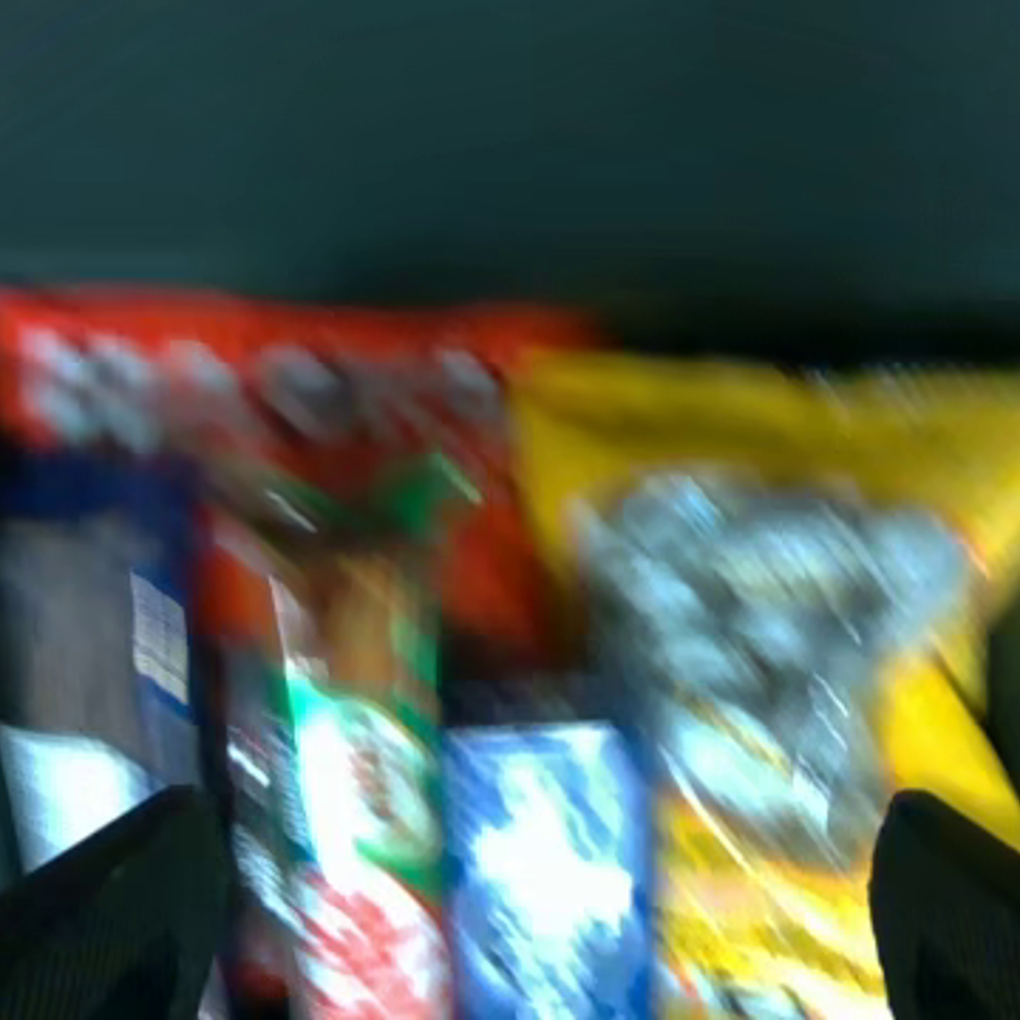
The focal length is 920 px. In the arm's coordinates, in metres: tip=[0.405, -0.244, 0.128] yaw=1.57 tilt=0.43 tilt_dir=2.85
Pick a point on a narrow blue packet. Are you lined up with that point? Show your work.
Narrow blue packet: pixel (548, 817)
Going straight down, the gripper lands at: (485, 690)
Error right in the image ≈ 0.010 m
Error up in the image ≈ -0.019 m
Image right, in the arm's axes = (cos(yaw), sin(yaw)) = (cos(1.57), sin(1.57)) = (0.001, 1.000)
Image up, in the arm's axes = (-sin(yaw), cos(yaw)) = (-1.000, 0.001)
Move = error right * image right + error up * image up = 0.010 * (0.001, 1.000) + (-0.019) * (-1.000, 0.001) = (0.019, 0.010) m
Target = tip + move = (0.405, -0.244) + (0.019, 0.010) = (0.424, -0.234) m
Distance to move = sqrt(0.019^2 + 0.010^2) = 0.021 m
Lined up (within 0.02 m)? 0.021 >= 0.02, so no
